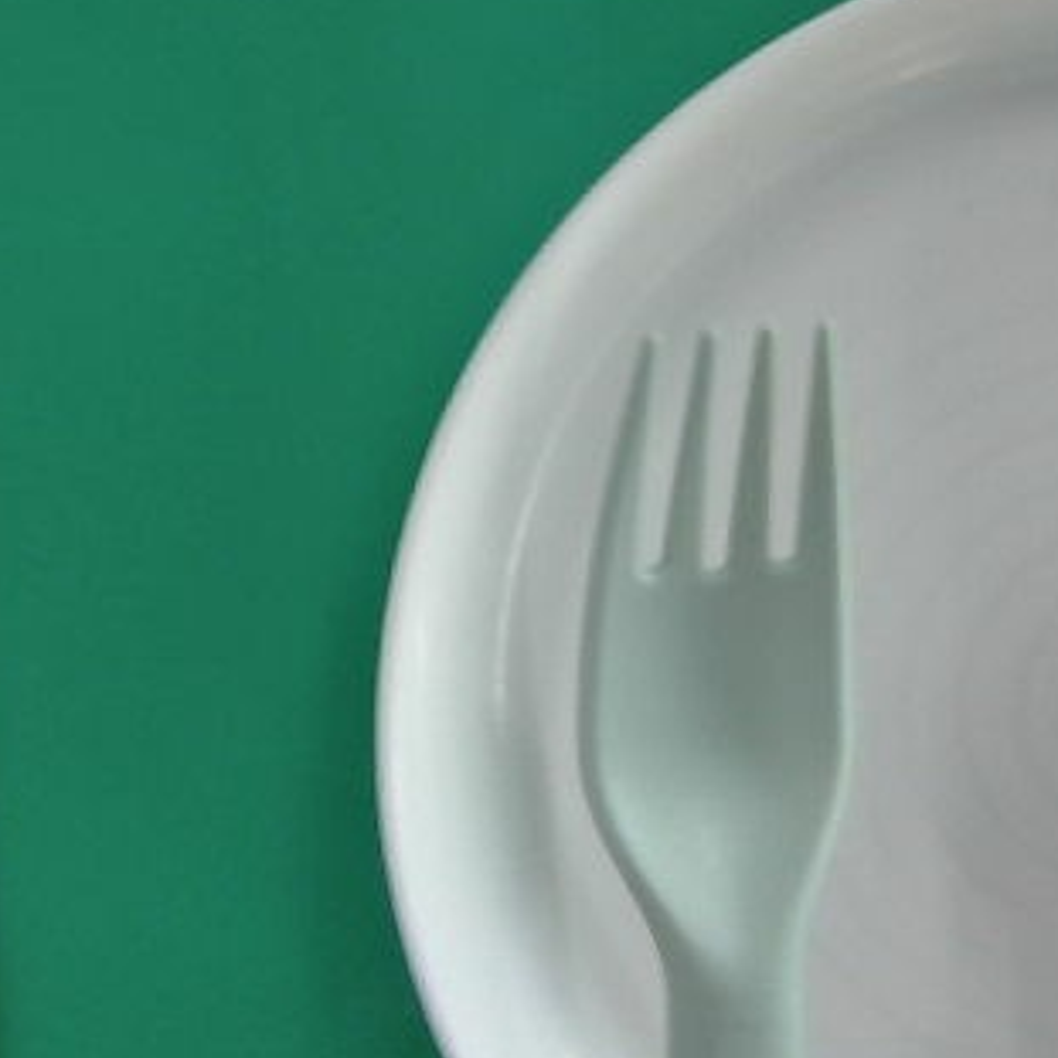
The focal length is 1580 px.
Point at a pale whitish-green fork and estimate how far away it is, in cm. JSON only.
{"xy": [712, 668], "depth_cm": 17.4}
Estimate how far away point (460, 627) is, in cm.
19.1
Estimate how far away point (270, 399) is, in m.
0.19
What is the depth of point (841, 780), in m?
0.17
